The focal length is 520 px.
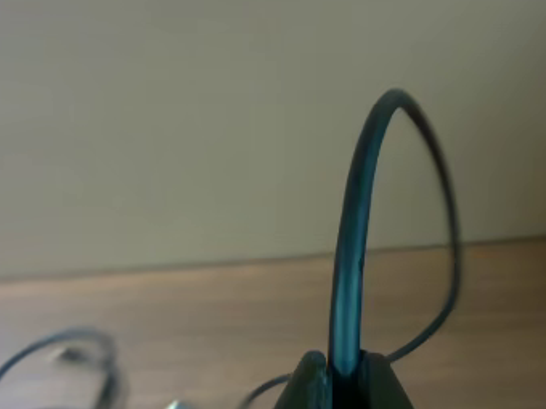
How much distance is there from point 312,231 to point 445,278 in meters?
0.196

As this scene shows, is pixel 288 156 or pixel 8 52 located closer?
pixel 8 52

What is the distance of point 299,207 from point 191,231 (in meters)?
0.141

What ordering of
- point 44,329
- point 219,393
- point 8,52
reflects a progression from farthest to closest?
point 44,329
point 219,393
point 8,52

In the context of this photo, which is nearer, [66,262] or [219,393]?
[219,393]

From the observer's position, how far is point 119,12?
45.9 centimetres

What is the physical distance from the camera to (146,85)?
20.28 inches

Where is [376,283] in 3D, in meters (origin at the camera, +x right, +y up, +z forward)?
(0.142, -0.107, 0.700)

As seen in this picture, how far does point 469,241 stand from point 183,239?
403 millimetres

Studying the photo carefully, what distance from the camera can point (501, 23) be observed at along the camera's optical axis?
47.5cm

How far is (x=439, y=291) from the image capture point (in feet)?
2.248

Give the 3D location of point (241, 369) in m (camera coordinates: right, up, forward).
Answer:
(-0.034, -0.195, 0.631)

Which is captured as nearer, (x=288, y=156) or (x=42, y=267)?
(x=288, y=156)

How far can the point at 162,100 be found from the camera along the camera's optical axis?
1.735 ft

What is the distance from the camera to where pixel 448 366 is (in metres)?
0.617

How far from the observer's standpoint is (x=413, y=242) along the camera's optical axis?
2.394 ft

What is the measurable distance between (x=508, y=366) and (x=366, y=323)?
181 mm

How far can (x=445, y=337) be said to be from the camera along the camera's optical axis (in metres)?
0.641

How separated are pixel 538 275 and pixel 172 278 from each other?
50.6 cm

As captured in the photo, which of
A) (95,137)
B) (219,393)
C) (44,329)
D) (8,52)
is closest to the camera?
(8,52)

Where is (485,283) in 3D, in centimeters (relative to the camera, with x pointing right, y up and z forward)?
(29.5, -11.0, 69.1)

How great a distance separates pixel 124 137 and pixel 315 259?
308mm

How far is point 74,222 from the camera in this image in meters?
0.657
